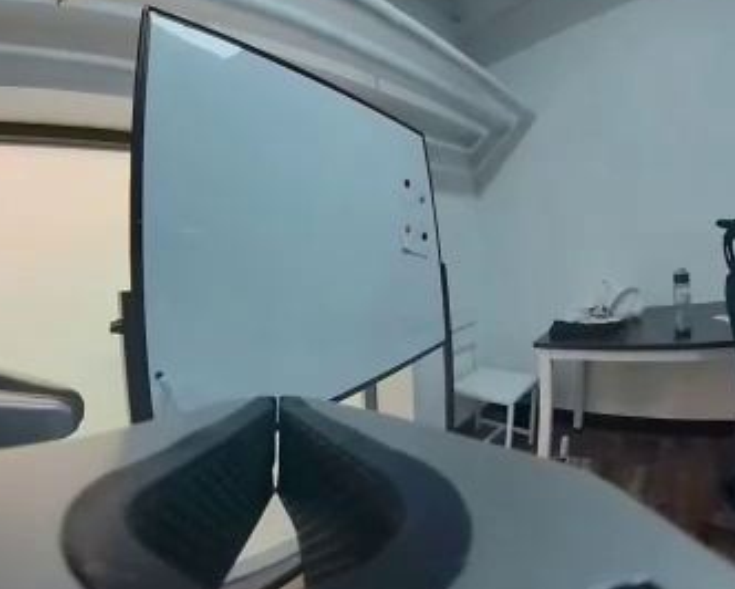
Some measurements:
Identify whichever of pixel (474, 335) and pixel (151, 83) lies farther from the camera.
pixel (474, 335)
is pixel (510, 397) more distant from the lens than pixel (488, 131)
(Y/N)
N
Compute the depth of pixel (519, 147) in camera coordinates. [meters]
approx. 2.13 m
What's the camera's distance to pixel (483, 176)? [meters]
approx. 2.34 m
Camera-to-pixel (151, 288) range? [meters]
approx. 0.47 m
